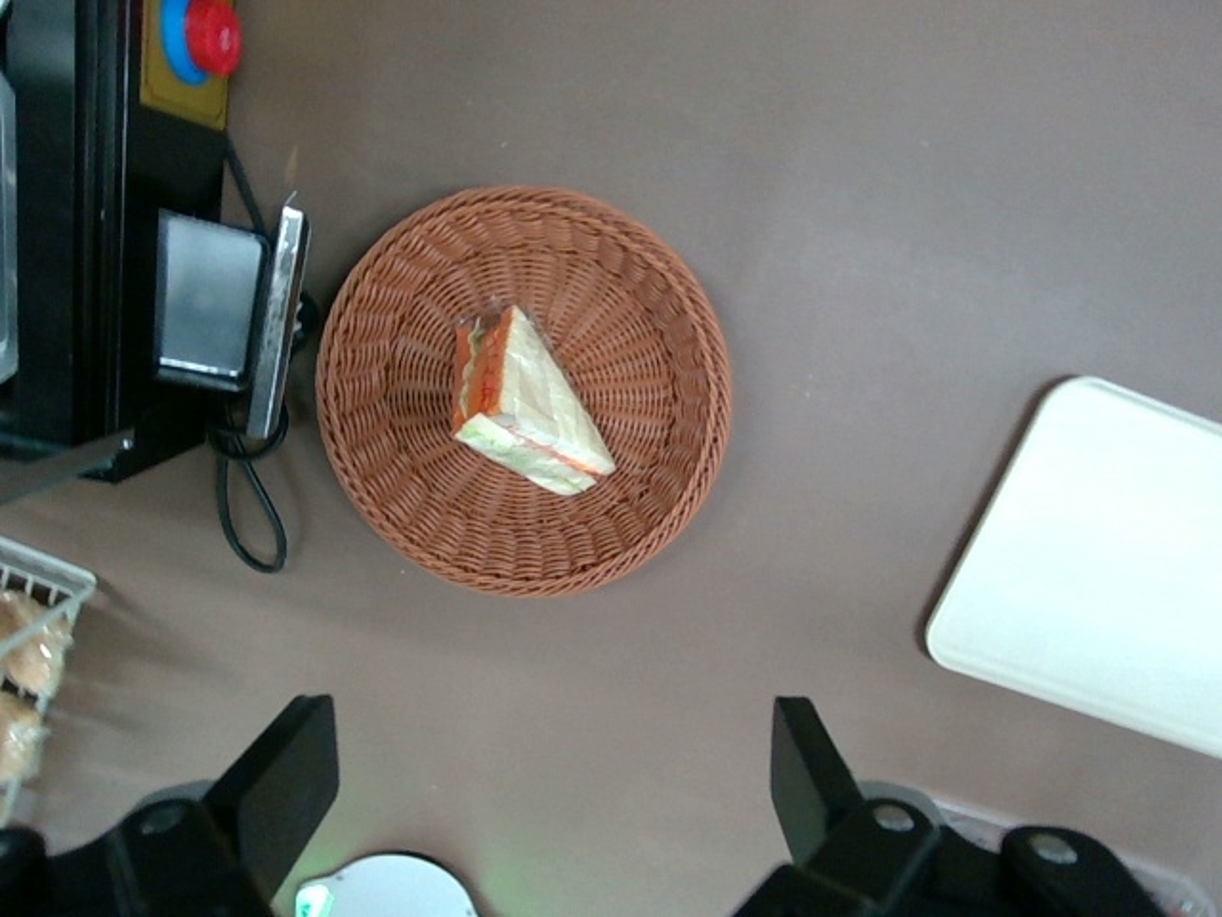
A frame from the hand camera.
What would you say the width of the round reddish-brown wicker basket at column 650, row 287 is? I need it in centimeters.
Around 29.0 cm across.
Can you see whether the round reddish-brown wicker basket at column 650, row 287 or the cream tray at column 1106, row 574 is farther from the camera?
It would be the cream tray.
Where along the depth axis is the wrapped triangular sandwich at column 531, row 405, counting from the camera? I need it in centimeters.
It's roughly 47.4 cm from the lens.
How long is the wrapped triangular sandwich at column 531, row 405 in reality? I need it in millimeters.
My estimate is 143 mm.
